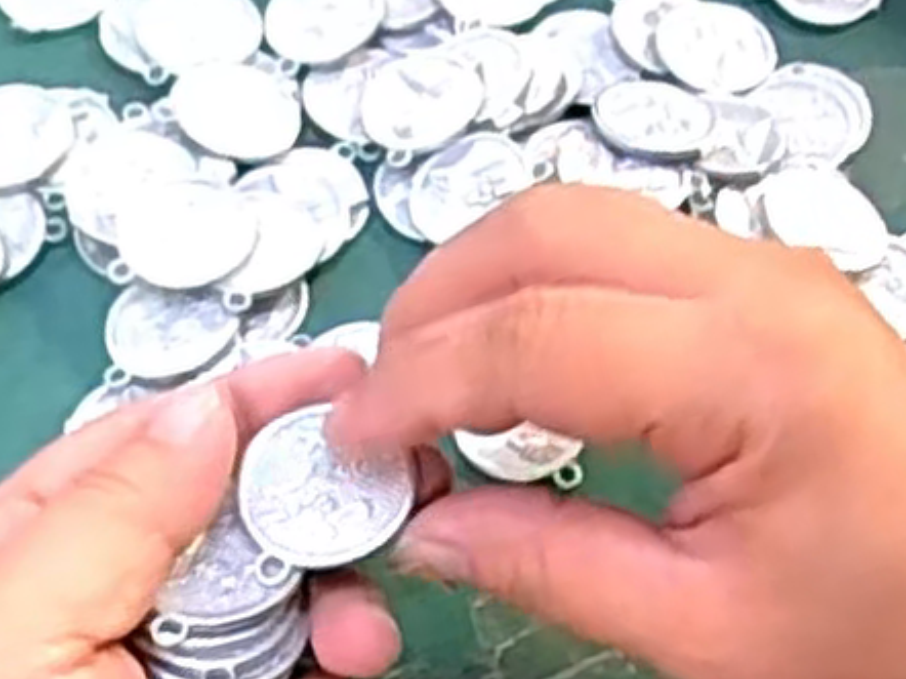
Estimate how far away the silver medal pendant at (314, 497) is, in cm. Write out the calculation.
Opposite edges: (235, 489), (416, 489)
Physical size ≈ 3.0 cm
Size in the image = 416 − 235 = 181 px
Focal length ≈ 1470 px
Distance from the camera = focal length × physical size ÷ size in the image = 1470 × 3.0 ÷ 181 = 24.4 cm
